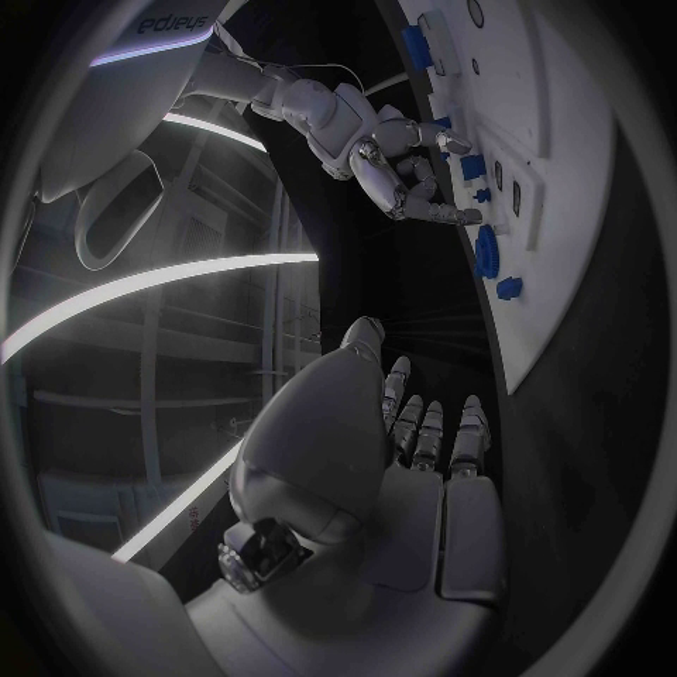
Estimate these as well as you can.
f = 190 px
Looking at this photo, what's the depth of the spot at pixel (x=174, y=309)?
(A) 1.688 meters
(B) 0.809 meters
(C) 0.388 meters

(A)

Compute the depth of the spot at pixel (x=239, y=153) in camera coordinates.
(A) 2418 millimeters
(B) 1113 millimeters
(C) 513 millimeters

(A)

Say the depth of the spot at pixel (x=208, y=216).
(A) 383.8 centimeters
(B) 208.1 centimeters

(B)

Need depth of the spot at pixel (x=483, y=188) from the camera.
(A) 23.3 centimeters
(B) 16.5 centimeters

(B)

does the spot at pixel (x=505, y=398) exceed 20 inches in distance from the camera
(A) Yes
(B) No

(B)

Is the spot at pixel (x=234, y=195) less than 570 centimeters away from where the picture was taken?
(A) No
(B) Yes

(B)

